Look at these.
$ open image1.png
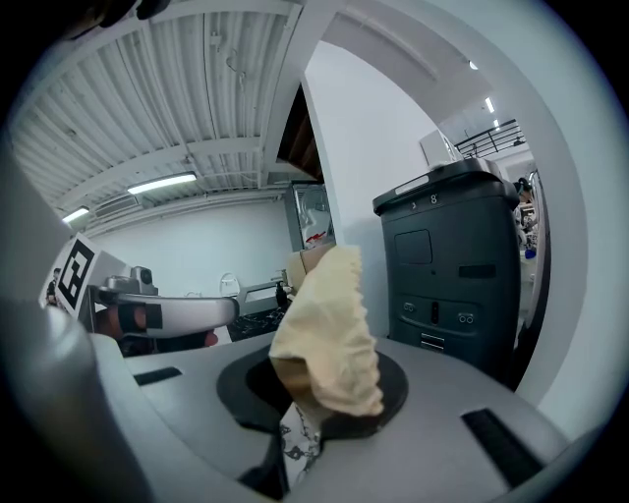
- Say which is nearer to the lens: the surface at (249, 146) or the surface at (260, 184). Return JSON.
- {"estimate": "surface at (249, 146)"}
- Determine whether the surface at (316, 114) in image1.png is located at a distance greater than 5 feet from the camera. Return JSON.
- {"estimate": false}
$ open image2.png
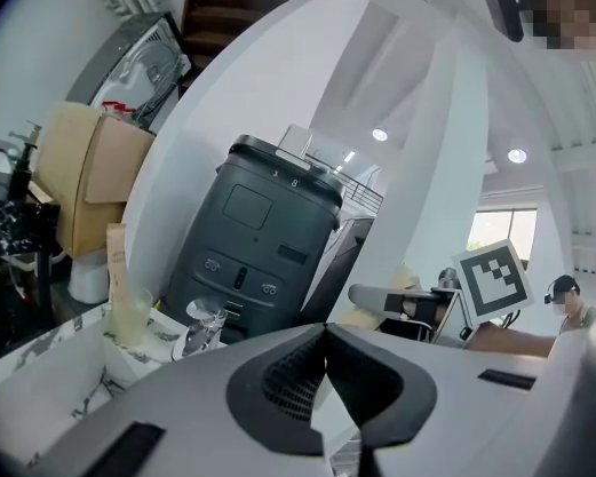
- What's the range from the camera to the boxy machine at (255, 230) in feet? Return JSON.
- {"estimate_ft": 2.0}
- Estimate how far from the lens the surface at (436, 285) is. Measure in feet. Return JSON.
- {"estimate_ft": 1.2}
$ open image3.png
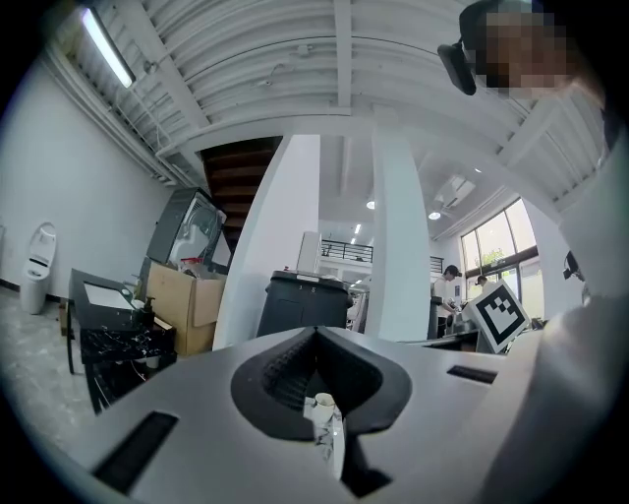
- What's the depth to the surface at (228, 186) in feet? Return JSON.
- {"estimate_ft": 6.7}
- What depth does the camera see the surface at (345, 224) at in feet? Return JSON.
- {"estimate_ft": 20.4}
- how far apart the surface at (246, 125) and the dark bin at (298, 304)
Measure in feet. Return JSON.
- {"estimate_ft": 5.9}
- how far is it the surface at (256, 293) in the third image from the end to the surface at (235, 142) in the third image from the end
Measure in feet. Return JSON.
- {"estimate_ft": 6.7}
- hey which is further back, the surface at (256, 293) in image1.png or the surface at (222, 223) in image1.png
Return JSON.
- {"estimate": "surface at (222, 223) in image1.png"}
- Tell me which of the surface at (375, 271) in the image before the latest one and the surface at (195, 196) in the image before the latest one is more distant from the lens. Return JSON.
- {"estimate": "surface at (195, 196) in the image before the latest one"}
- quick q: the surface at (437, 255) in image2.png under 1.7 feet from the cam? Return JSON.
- {"estimate": true}
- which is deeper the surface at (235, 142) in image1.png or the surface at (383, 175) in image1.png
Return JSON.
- {"estimate": "surface at (235, 142) in image1.png"}
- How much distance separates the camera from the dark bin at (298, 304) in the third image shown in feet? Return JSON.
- {"estimate_ft": 2.8}
